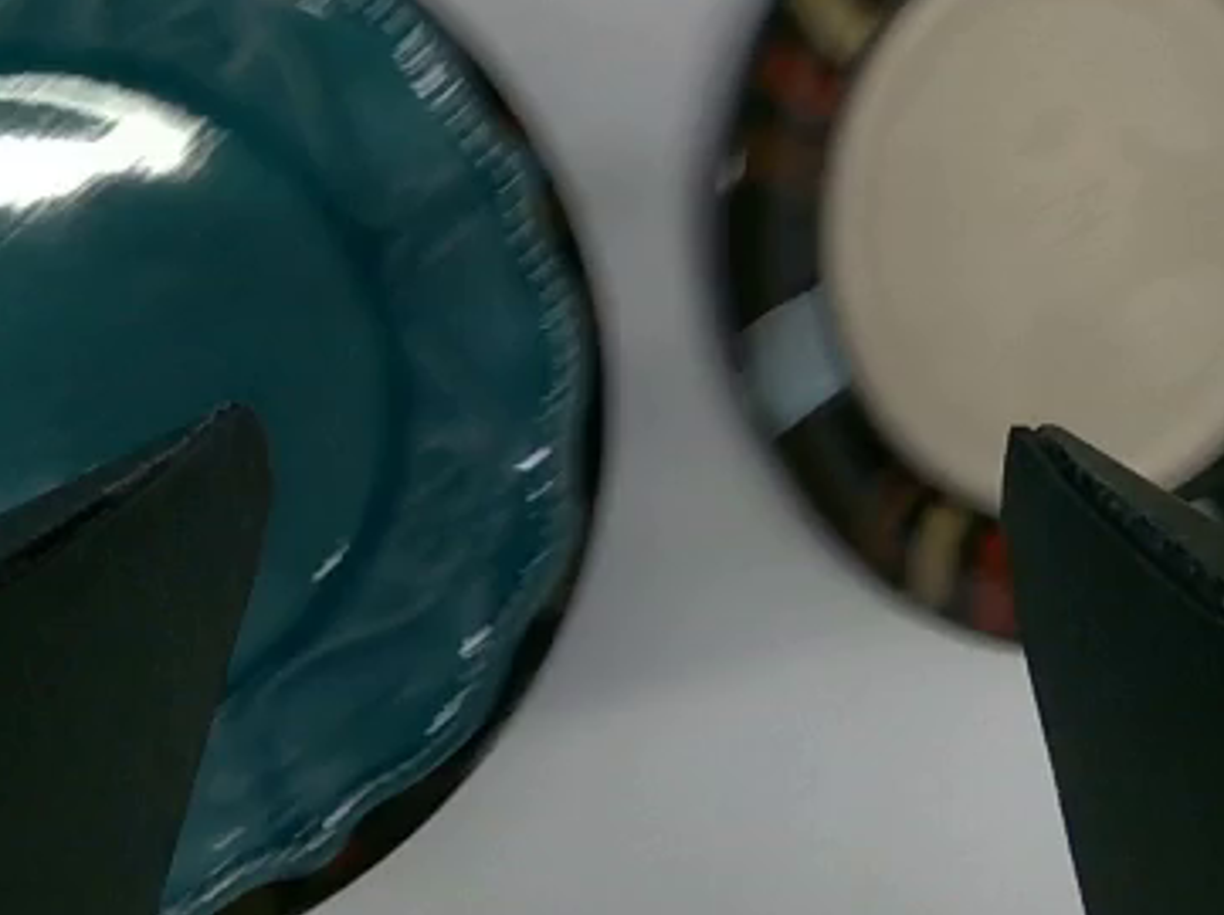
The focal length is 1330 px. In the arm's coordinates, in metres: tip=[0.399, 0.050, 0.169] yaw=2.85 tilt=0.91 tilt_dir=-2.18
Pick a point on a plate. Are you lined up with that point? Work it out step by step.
Plate: pixel (1076, 160)
Where the gripper would land if it went straight down: (416, 351)
Offset right in the image ≈ 0.176 m
Offset up in the image ≈ 0.046 m
Image right, in the arm's axes = (cos(yaw), sin(yaw)) = (cos(2.85), sin(2.85)) = (-0.958, 0.287)
Image up, in the arm's axes = (-sin(yaw), cos(yaw)) = (-0.287, -0.958)
Move = offset right × image right + offset up × image up = 0.176 × (-0.958, 0.287) + 0.046 × (-0.287, -0.958) = (-0.182, 0.006) m
Goal = tip + move = (0.399, 0.050) + (-0.182, 0.006) = (0.217, 0.056) m
Length of the move = √((-0.182)² + 0.006²) = 0.182 m
Lined up (within 0.02 m)? 0.182 ≥ 0.02, so no
